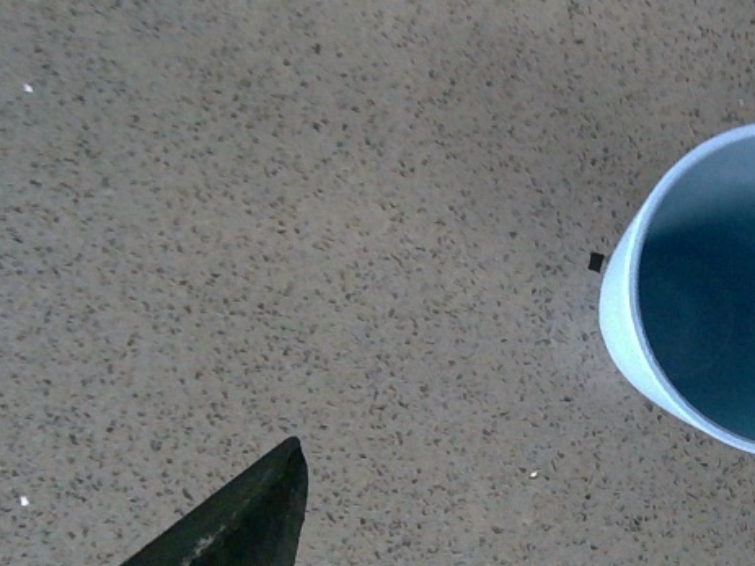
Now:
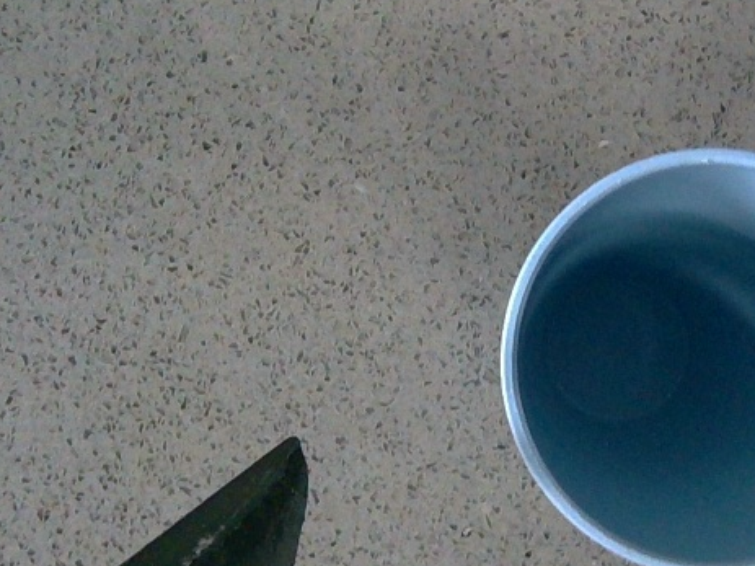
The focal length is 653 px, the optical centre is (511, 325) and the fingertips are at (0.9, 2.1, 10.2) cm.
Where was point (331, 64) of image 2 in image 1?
[428, 60]
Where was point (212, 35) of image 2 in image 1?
[326, 30]
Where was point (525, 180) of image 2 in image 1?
[595, 167]
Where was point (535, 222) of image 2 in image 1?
[603, 203]
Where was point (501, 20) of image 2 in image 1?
[577, 29]
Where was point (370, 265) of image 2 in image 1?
[457, 235]
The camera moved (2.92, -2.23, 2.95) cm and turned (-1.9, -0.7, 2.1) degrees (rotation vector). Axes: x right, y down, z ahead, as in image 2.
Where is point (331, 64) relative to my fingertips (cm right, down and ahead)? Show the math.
Same point in image 1: (428, 60)
Lens distortion: small
With the camera's turn undone = (428, 60) rotated by (1.9, 0.7, -2.1) degrees = (425, 38)
Parallax in x = 425 - 331 = 94 px
Pixels from centre = 425 - 511 = -86 px
Depth = (focal length * move right - pixels from centre * move ahead) / parallax = (653 * 2.92 - (-86) * 2.95) / 94 = (1906.76 - (-253.7)) / 94 = 2160.46 / 94 = 23.0 cm
Right of the camera = (x - centre x) * depth / focal length = (331 - 511) * 23.0 / 653 = -6.3 cm
Down from the camera = (y - centre y) * depth / focal length = (64 - 325) * 23.0 / 653 = -9.2 cm
Offset = (right, down, depth) - fingertips = (-6.3, -9.2, 23.0) - (0.9, 2.1, 10.2) = (-7.2, -11.3, 12.8) cm
Would the fingertips close on that exact spot? no
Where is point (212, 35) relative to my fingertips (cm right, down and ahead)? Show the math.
Same point in image 1: (326, 30)
Lens distortion: small
With the camera's turn undone = (326, 30) rotated by (1.9, 0.7, -2.1) degrees = (321, 12)
Parallax in x = 321 - 212 = 109 px
Pixels from centre = 321 - 511 = -190 px
Depth = (focal length * move right - pixels from centre * move ahead) / parallax = (653 * 2.92 - (-190) * 2.95) / 109 = (1906.76 - (-560.5)) / 109 = 2467.26 / 109 = 22.6 cm
Right of the camera ~ -10.5 cm
Down from the camera ~ -10.2 cm
Offset = (right, down, depth) - fingertips = (-10.5, -10.2, 22.6) - (0.9, 2.1, 10.2) = (-11.4, -12.3, 12.4) cm
Would the fingertips close on that exact spot? no
